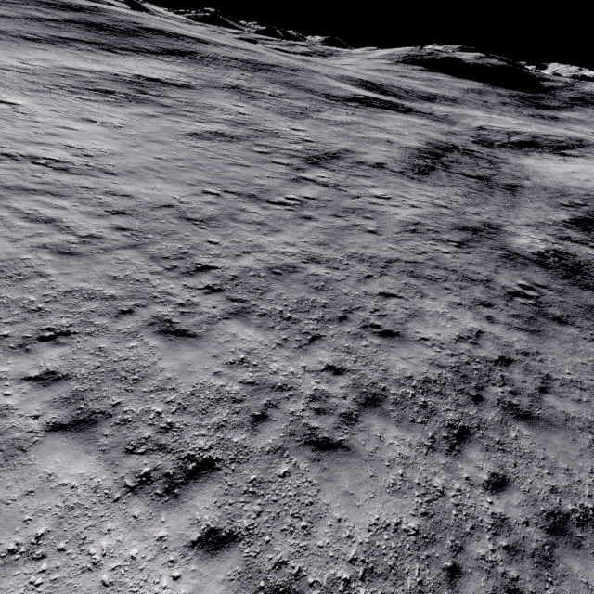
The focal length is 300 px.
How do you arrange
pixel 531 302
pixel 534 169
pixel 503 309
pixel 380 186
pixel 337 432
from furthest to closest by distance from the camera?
pixel 534 169, pixel 380 186, pixel 531 302, pixel 503 309, pixel 337 432

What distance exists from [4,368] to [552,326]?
1609 cm

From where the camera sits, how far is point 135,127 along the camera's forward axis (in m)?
18.8

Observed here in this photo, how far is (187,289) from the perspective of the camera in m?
8.40

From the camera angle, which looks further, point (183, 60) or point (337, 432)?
point (183, 60)

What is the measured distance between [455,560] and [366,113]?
43.0 m

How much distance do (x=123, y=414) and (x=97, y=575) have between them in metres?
2.24

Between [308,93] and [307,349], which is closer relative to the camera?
[307,349]

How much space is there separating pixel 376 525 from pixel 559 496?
14.6ft

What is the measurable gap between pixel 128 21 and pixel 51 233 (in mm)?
73264

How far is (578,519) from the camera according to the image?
20.1 ft

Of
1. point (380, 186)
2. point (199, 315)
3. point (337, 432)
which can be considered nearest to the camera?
point (337, 432)

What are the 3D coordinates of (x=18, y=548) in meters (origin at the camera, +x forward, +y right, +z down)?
(3.82, -3.59, 3.24)

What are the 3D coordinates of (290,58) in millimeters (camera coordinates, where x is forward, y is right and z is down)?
(74750, -1752, -60150)

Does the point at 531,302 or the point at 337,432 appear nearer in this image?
the point at 337,432

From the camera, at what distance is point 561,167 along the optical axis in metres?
32.7

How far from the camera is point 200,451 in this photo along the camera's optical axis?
5316 mm

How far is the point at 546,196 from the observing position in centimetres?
2456

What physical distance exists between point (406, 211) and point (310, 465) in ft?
49.1

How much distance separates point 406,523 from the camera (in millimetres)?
5293

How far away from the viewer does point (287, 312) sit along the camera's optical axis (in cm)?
866

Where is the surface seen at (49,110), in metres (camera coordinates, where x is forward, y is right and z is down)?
(17.83, -14.85, -11.17)

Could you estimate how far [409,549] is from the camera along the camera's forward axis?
502 cm
